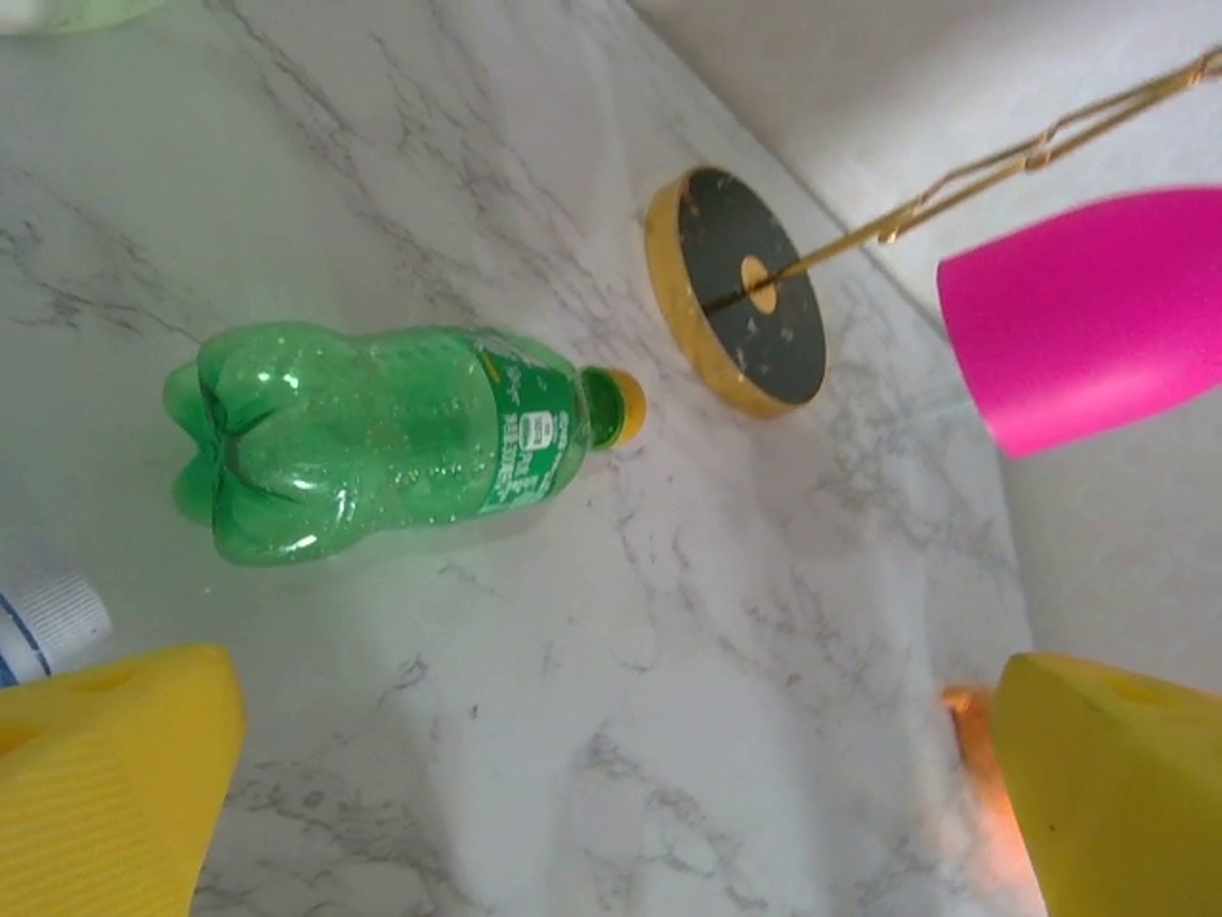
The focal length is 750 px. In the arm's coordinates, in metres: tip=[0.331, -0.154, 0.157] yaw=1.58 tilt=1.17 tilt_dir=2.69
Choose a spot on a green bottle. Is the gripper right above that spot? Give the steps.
Green bottle: pixel (333, 438)
Where the gripper would land: (198, 741)
Offset right in the picture: about -0.003 m
Offset up in the picture: about 0.065 m
Picture right, in the arm's axes = (cos(yaw), sin(yaw)) = (cos(1.58), sin(1.58)) = (-0.009, 1.000)
Picture up, in the arm's axes = (-sin(yaw), cos(yaw)) = (-1.000, -0.009)
Move = offset right * picture right + offset up * picture up = -0.003 * (-0.009, 1.000) + 0.065 * (-1.000, -0.009) = (-0.065, -0.004) m
Goal = tip + move = (0.331, -0.154) + (-0.065, -0.004) = (0.266, -0.158) m
Distance to move = sqrt((-0.065)^2 + (-0.004)^2) = 0.065 m
Lined up (within 0.02 m)? 0.065 >= 0.02, so no
